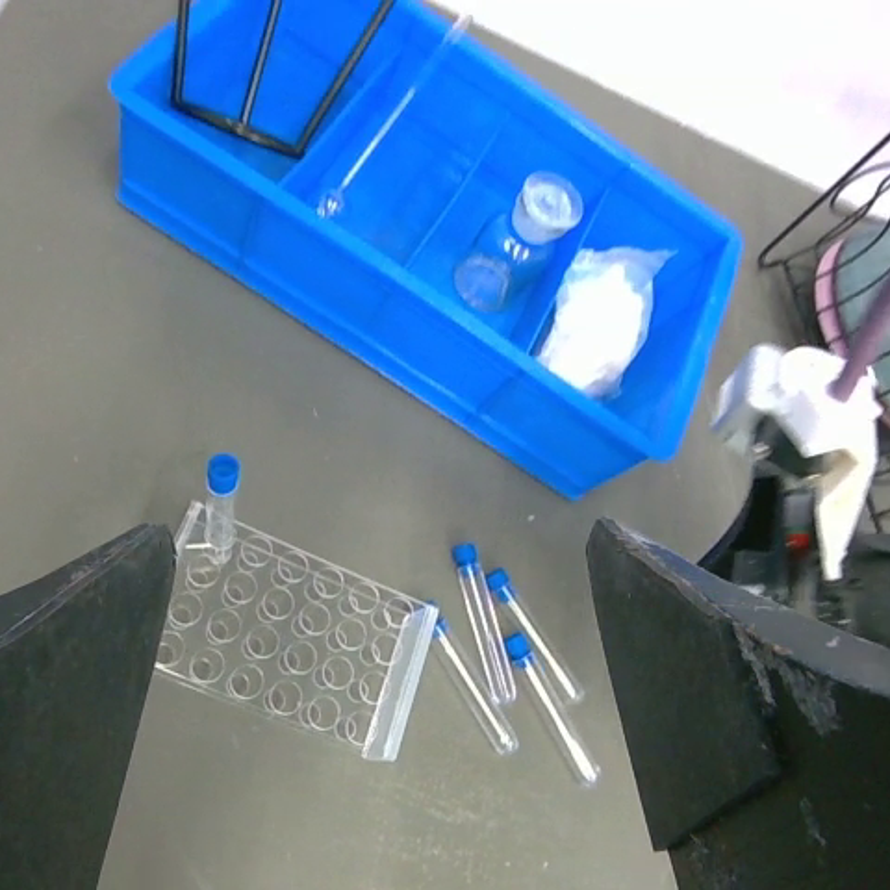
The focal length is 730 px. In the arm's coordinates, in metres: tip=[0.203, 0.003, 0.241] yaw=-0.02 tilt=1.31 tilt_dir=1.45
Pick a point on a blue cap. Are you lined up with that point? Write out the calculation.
Blue cap: at (221, 468)
Spot straight below the gripper: (226, 672)
Error right in the image: about -0.019 m
Error up in the image: about 0.070 m
Image right, in the arm's axes = (cos(yaw), sin(yaw)) = (cos(-0.02), sin(-0.02)) = (1.000, -0.020)
Image up, in the arm's axes = (-sin(yaw), cos(yaw)) = (0.020, 1.000)
Move = error right * image right + error up * image up = -0.019 * (1.000, -0.020) + 0.070 * (0.020, 1.000) = (-0.018, 0.070) m
Goal = tip + move = (0.203, 0.003) + (-0.018, 0.070) = (0.185, 0.073) m
Length of the move = sqrt((-0.018)^2 + 0.070^2) = 0.072 m
Lined up (within 0.02 m)? 0.072 >= 0.02, so no
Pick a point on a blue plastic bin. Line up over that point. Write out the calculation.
Blue plastic bin: at (360, 277)
Spot straight below the gripper: (226, 672)
Error right in the image: about 0.045 m
Error up in the image: about 0.196 m
Image right, in the arm's axes = (cos(yaw), sin(yaw)) = (cos(-0.02), sin(-0.02)) = (1.000, -0.020)
Image up, in the arm's axes = (-sin(yaw), cos(yaw)) = (0.020, 1.000)
Move = error right * image right + error up * image up = 0.045 * (1.000, -0.020) + 0.196 * (0.020, 1.000) = (0.049, 0.195) m
Goal = tip + move = (0.203, 0.003) + (0.049, 0.195) = (0.252, 0.198) m
Length of the move = sqrt(0.049^2 + 0.195^2) = 0.201 m
Lined up before the move (within 0.02 m)? 0.201 >= 0.02, so no
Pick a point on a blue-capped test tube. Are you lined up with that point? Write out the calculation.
Blue-capped test tube: at (481, 607)
Spot straight below the gripper: (226, 672)
Error right in the image: about 0.138 m
Error up in the image: about 0.041 m
Image right, in the arm's axes = (cos(yaw), sin(yaw)) = (cos(-0.02), sin(-0.02)) = (1.000, -0.020)
Image up, in the arm's axes = (-sin(yaw), cos(yaw)) = (0.020, 1.000)
Move = error right * image right + error up * image up = 0.138 * (1.000, -0.020) + 0.041 * (0.020, 1.000) = (0.139, 0.038) m
Goal = tip + move = (0.203, 0.003) + (0.139, 0.038) = (0.342, 0.041) m
Length of the move = sqrt(0.139^2 + 0.038^2) = 0.144 m
Lined up (within 0.02 m)? 0.144 >= 0.02, so no
